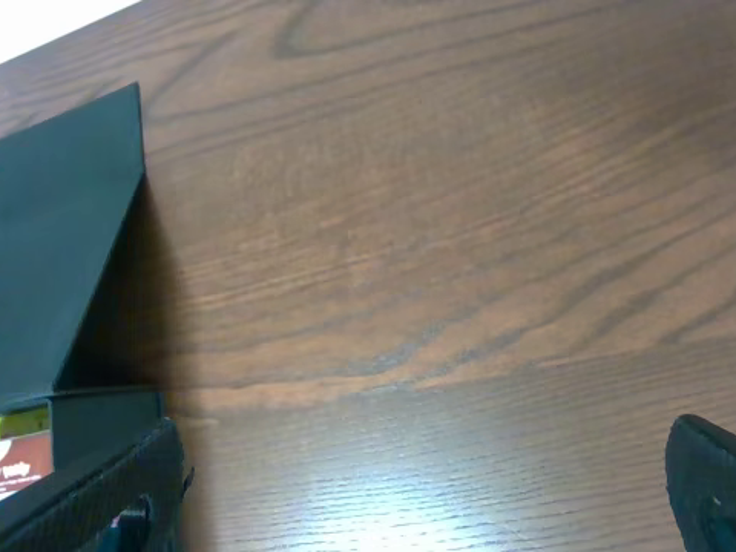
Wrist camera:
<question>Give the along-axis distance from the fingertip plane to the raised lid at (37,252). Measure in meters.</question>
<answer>0.270 m</answer>
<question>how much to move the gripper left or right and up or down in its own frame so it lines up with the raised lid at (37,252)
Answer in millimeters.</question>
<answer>288 mm to the left, 68 mm down</answer>
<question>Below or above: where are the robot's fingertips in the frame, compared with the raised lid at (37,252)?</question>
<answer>below</answer>
